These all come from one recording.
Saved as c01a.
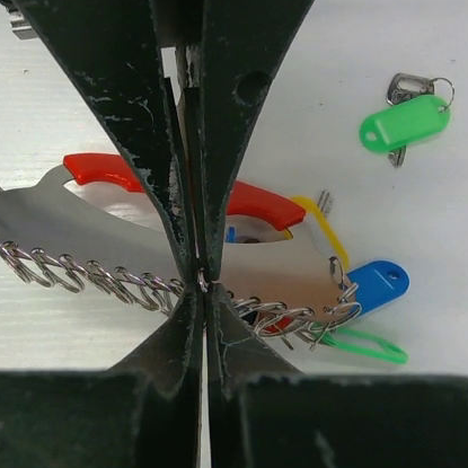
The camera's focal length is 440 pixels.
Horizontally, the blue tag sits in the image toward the right.
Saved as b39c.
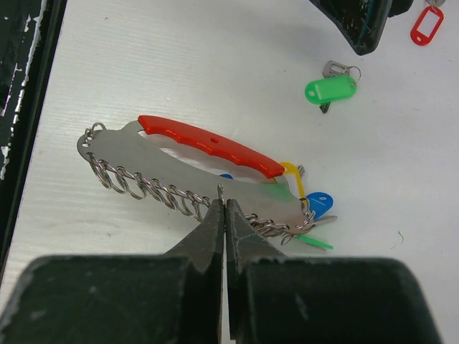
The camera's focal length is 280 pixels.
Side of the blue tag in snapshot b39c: right.
